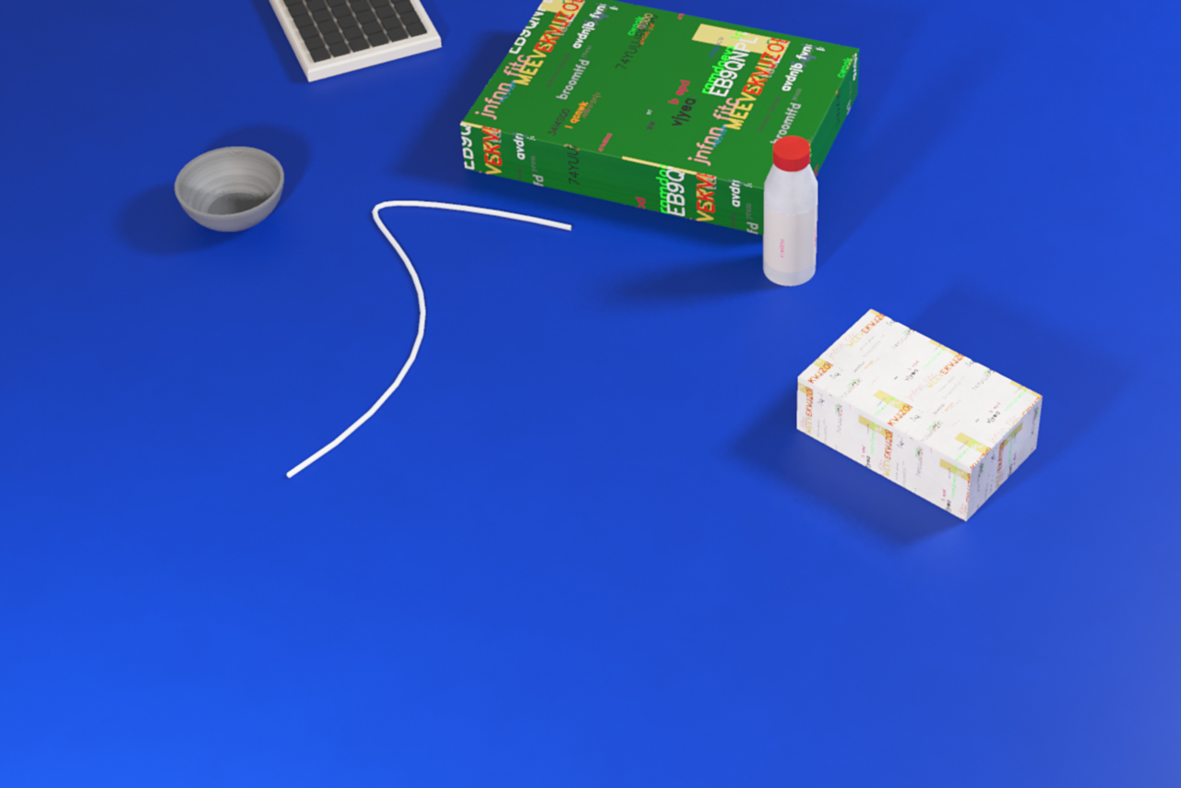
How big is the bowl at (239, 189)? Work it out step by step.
Real size: about 9.2 cm
Opposite edges: (174, 189), (281, 189)
Apparent size = 281 - 174 = 107 px
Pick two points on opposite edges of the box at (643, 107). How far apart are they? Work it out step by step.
Real size: about 30.8 cm
Opposite edges: (491, 77), (830, 145)
Apparent size = sqrt((830 - 491)^2 + (145 - 77)^2) = 346 px
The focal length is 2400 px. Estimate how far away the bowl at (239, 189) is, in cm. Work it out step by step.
Distance = focal length * real size / apparent size = 2400 * 9.2 / 107 = 206.4 cm
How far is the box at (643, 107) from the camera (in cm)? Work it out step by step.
Distance = focal length * real size / apparent size = 2400 * 30.8 / 346 = 213.6 cm
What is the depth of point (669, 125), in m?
2.082
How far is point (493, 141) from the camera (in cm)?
209.8
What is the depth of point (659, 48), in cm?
216.0
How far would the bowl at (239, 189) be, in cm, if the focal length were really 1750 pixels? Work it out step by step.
Distance = focal length * real size / apparent size = 1750 * 9.2 / 107 = 150.5 cm
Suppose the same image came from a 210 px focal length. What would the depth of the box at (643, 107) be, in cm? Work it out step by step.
Distance = focal length * real size / apparent size = 210 * 30.8 / 346 = 18.7 cm
